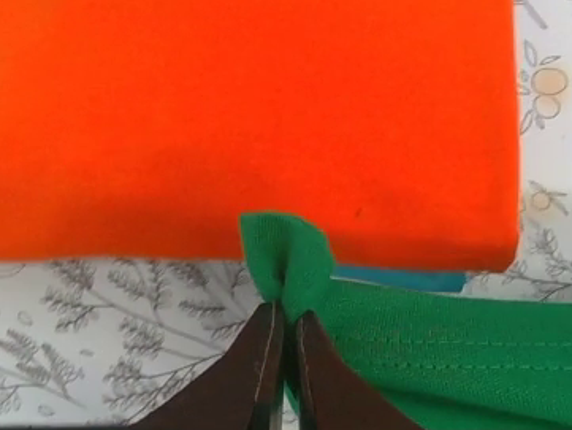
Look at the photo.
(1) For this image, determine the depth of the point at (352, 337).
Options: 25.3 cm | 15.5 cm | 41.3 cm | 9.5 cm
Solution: 15.5 cm
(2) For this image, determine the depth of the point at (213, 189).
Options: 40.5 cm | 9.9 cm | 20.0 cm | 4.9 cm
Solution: 20.0 cm
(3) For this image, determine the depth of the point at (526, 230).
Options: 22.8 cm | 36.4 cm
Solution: 22.8 cm
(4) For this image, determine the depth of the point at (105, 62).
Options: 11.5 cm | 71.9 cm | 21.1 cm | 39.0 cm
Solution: 21.1 cm
